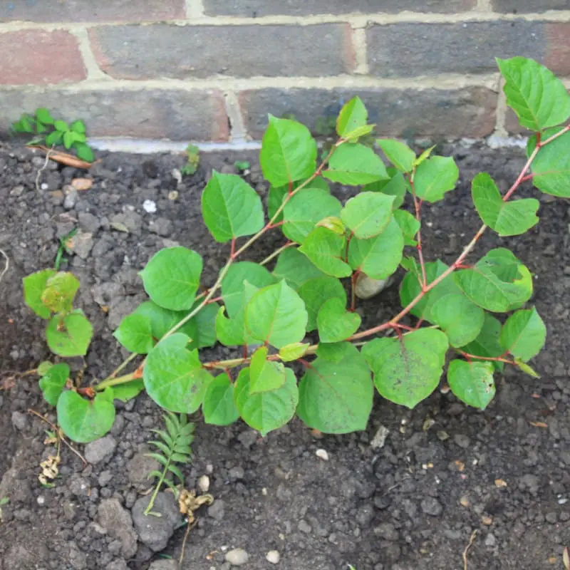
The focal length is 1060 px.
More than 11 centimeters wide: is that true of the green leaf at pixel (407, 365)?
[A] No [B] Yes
A

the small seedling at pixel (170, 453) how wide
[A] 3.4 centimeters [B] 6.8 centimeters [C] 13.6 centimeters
A

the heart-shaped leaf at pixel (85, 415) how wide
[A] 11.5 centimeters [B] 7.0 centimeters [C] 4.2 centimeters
C

